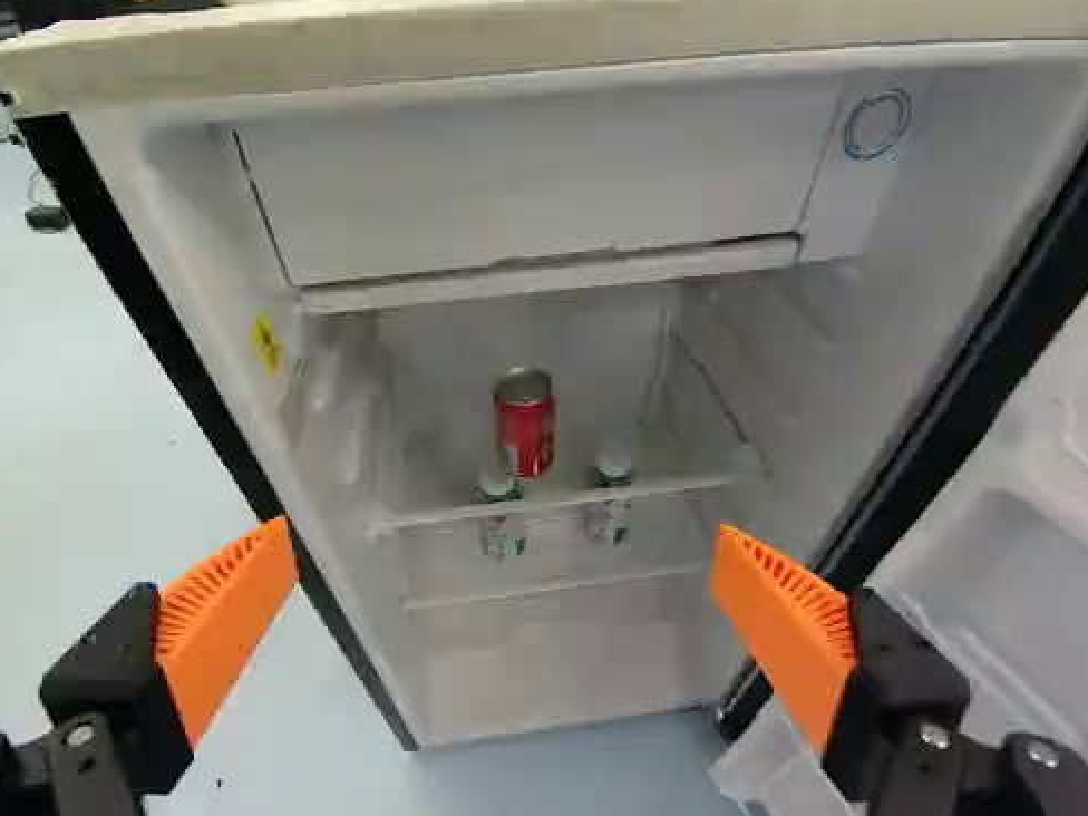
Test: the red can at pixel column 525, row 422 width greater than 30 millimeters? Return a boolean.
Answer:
True
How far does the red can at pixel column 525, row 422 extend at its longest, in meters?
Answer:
0.111 meters
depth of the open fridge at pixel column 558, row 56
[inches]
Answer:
7.7 inches
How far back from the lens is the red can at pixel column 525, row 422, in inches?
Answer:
19.6 inches
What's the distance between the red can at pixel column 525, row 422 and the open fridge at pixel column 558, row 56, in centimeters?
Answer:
33.3 centimeters
